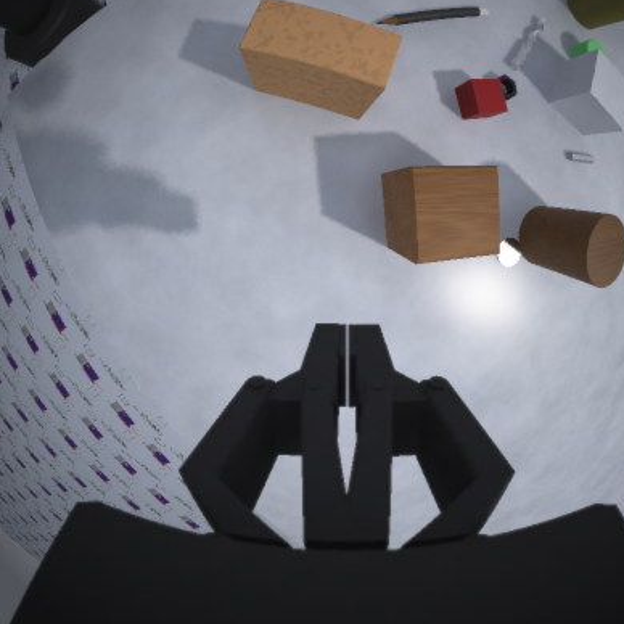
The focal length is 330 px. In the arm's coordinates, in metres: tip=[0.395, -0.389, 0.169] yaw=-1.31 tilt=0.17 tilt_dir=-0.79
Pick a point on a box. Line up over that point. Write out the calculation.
Box: at (317, 57)
Spot straight below the gripper: (322, 274)
Error right in the image: about -0.007 m
Error up in the image: about 0.124 m
Image right, in the arm's axes = (cos(yaw), sin(yaw)) = (cos(-1.31), sin(-1.31)) = (0.258, -0.966)
Image up, in the arm's axes = (-sin(yaw), cos(yaw)) = (0.966, 0.258)
Move = error right * image right + error up * image up = -0.007 * (0.258, -0.966) + 0.124 * (0.966, 0.258) = (0.118, 0.039) m
New position = tip + move = (0.395, -0.389) + (0.118, 0.039) = (0.513, -0.350) m
Length of the move = sqrt(0.118^2 + 0.039^2) = 0.124 m
Lined up to begin with (within 0.02 m)? 0.124 >= 0.02, so no
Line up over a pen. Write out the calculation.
Pen: at (435, 15)
Spot straight below the gripper: (322, 274)
Error right in the image: about 0.084 m
Error up in the image: about 0.203 m
Image right, in the arm's axes = (cos(yaw), sin(yaw)) = (cos(-1.31), sin(-1.31)) = (0.258, -0.966)
Image up, in the arm's axes = (-sin(yaw), cos(yaw)) = (0.966, 0.258)
Move = error right * image right + error up * image up = 0.084 * (0.258, -0.966) + 0.203 * (0.966, 0.258) = (0.218, -0.029) m
New position = tip + move = (0.395, -0.389) + (0.218, -0.029) = (0.613, -0.418) m
Length of the move = sqrt(0.218^2 + (-0.029)^2) = 0.220 m
Lined up to begin with (within 0.02 m)? 0.220 >= 0.02, so no
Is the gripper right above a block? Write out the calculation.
Block: at (443, 213)
Spot straight below the gripper: (322, 274)
Error right in the image: about 0.060 m
Error up in the image: about 0.047 m
Image right, in the arm's axes = (cos(yaw), sin(yaw)) = (cos(-1.31), sin(-1.31)) = (0.258, -0.966)
Image up, in the arm's axes = (-sin(yaw), cos(yaw)) = (0.966, 0.258)
Move = error right * image right + error up * image up = 0.060 * (0.258, -0.966) + 0.047 * (0.966, 0.258) = (0.061, -0.046) m
New position = tip + move = (0.395, -0.389) + (0.061, -0.046) = (0.456, -0.435) m
Length of the move = sqrt(0.061^2 + (-0.046)^2) = 0.076 m
Lined up (within 0.02 m)? 0.076 >= 0.02, so no
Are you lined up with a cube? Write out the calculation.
Cube: at (481, 98)
Spot straight below the gripper: (322, 274)
Error right in the image: about 0.109 m
Error up in the image: about 0.128 m
Image right, in the arm's axes = (cos(yaw), sin(yaw)) = (cos(-1.31), sin(-1.31)) = (0.258, -0.966)
Image up, in the arm's axes = (-sin(yaw), cos(yaw)) = (0.966, 0.258)
Move = error right * image right + error up * image up = 0.109 * (0.258, -0.966) + 0.128 * (0.966, 0.258) = (0.152, -0.072) m
New position = tip + move = (0.395, -0.389) + (0.152, -0.072) = (0.547, -0.461) m
Length of the move = sqrt(0.152^2 + (-0.072)^2) = 0.168 m
Lined up (within 0.02 m)? 0.168 >= 0.02, so no
